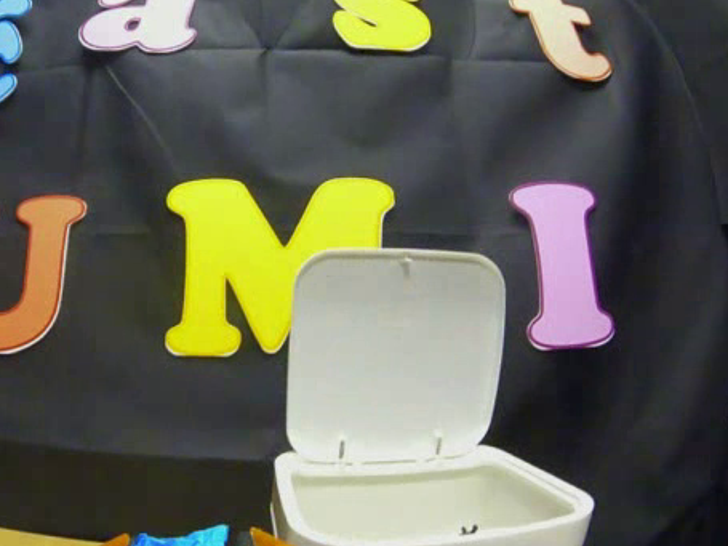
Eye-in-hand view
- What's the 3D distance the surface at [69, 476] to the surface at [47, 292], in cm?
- 31.2 cm
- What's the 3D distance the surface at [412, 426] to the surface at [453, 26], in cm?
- 83.0 cm
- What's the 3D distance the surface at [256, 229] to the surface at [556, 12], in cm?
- 83.5 cm
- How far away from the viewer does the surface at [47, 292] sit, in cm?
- 62.7 cm
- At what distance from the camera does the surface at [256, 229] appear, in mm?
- 721 mm
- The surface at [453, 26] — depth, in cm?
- 87.4 cm
